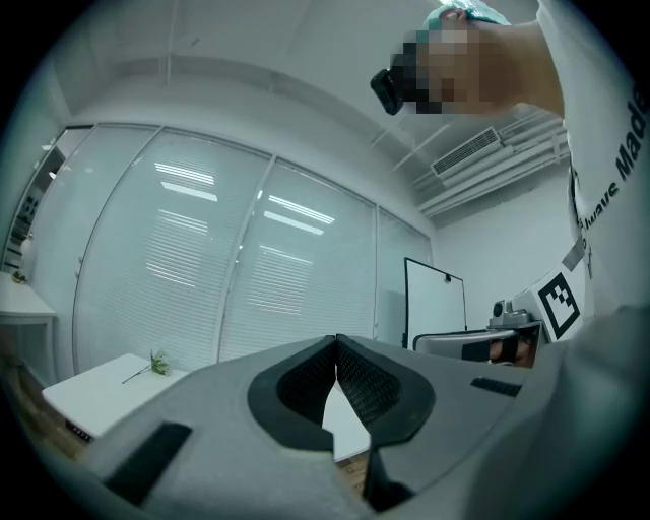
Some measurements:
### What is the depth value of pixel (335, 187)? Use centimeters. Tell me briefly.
Pixel (335, 187) sits about 133.9 cm away.

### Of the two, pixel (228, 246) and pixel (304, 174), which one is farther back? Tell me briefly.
Pixel (304, 174) is further away.

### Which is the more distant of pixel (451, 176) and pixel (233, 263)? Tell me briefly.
Looks like pixel (451, 176).

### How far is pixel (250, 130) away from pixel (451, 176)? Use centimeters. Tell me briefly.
Just about 225.7 cm.

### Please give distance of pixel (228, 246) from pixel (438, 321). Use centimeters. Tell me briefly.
About 173.1 cm.

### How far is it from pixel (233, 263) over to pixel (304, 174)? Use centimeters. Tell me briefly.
Estimated: 93.1 cm.

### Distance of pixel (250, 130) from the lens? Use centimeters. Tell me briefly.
It's roughly 101.6 cm from the lens.

